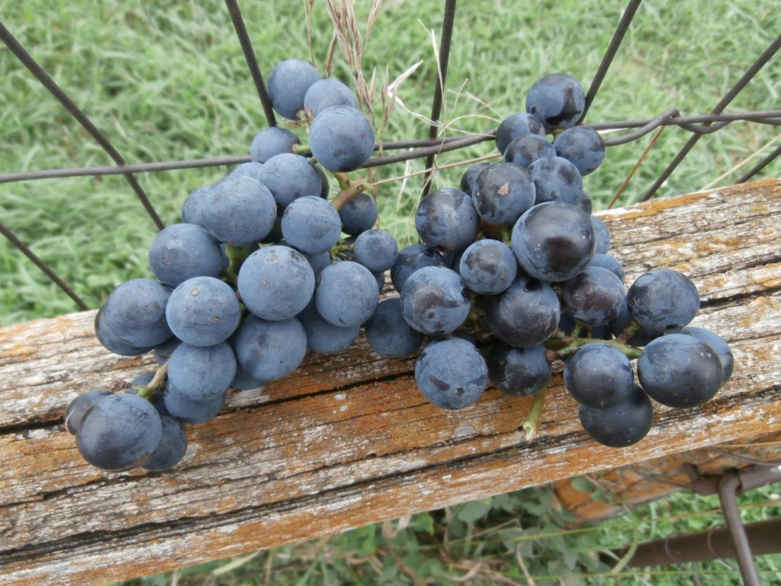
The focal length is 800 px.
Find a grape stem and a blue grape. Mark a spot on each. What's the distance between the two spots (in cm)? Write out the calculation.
Grape stem: at (534, 415), depth ≈ 15.8 cm
Blue grape: at (119, 431), depth ≈ 14.1 cm
Gap in the image plane ≈ 7.7 cm
Depth gap = 15.8 - 14.1 = 1.7 cm
Distance = sqrt(gap in the image plane^2 + depth gap^2) = sqrt(7.7^2 + 1.7^2) = 7.9 cm
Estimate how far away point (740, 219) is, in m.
0.193
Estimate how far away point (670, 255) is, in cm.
18.9
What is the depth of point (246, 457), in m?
0.167
